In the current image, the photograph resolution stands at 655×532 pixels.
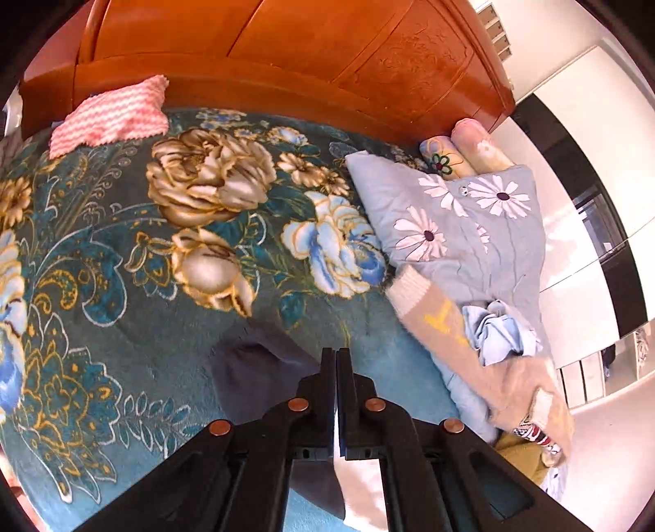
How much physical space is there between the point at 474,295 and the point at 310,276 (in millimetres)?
352

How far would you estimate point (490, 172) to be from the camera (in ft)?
2.343

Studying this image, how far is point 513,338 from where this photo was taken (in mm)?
430

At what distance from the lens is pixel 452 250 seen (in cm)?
50.1

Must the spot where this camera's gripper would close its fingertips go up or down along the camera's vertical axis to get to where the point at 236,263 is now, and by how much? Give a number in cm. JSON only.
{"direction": "up", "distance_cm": 6.5}

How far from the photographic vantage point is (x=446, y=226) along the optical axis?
0.543 metres

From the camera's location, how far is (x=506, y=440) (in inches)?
13.27

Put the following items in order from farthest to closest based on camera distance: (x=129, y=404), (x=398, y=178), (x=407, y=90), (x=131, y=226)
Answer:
(x=407, y=90), (x=398, y=178), (x=131, y=226), (x=129, y=404)

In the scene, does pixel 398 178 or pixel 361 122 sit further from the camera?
pixel 361 122

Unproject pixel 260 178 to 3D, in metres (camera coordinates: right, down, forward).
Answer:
(-0.115, -0.176, 0.367)

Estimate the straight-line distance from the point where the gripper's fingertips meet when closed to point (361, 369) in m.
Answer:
0.219

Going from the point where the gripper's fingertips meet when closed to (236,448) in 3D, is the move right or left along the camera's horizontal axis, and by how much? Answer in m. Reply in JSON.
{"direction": "left", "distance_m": 0.028}

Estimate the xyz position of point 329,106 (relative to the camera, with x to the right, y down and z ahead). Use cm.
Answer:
(-0.5, -46.1, 51.9)

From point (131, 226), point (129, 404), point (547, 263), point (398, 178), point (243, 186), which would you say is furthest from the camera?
point (547, 263)

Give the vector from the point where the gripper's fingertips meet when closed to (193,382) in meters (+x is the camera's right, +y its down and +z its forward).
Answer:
(-0.135, 0.058, 0.077)

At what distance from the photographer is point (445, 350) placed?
38.0cm

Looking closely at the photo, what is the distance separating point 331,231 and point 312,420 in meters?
0.364

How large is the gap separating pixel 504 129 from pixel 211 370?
6.183 ft

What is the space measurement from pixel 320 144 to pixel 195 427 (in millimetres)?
572

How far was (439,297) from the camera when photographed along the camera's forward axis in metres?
0.391

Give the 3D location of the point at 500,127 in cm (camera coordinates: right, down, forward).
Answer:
(110.1, -104.8, 111.1)

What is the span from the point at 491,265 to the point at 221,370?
0.706 m

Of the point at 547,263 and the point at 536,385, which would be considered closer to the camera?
the point at 536,385

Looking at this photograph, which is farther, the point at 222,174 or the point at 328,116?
the point at 328,116

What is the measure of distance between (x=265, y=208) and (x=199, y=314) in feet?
0.616

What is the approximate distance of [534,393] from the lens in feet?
1.183

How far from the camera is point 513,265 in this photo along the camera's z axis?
2.187ft
